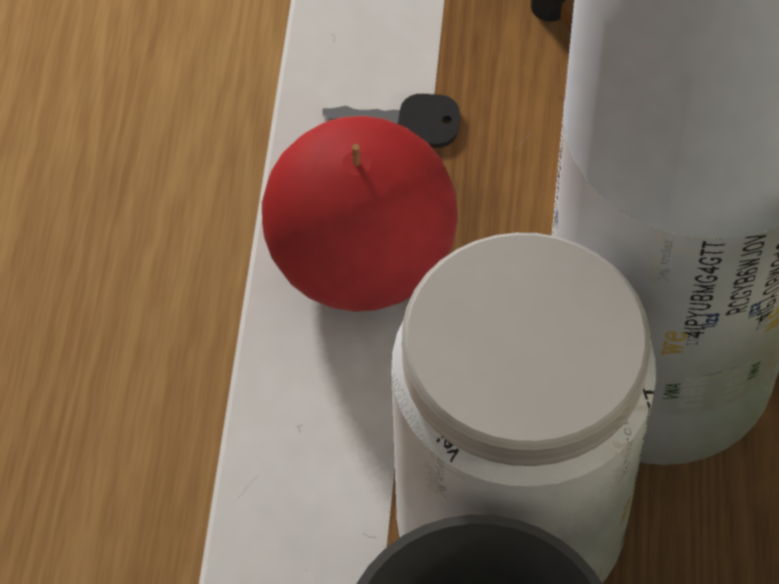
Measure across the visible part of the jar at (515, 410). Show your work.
Real size: about 8.8 cm
Opposite edges: (494, 514), (551, 236)
Size in the image = sqrt((551 - 494)^2 + (514 - 236)^2) = 284 px
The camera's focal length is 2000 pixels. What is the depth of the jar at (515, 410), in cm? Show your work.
Depth = focal length * real size / size in the image = 2000 * 8.8 / 284 = 62.0 cm
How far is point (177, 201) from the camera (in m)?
1.56
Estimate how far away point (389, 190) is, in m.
0.71
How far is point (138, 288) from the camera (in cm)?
152.2
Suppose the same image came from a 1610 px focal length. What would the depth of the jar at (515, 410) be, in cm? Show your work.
Depth = focal length * real size / size in the image = 1610 * 8.8 / 284 = 49.9 cm
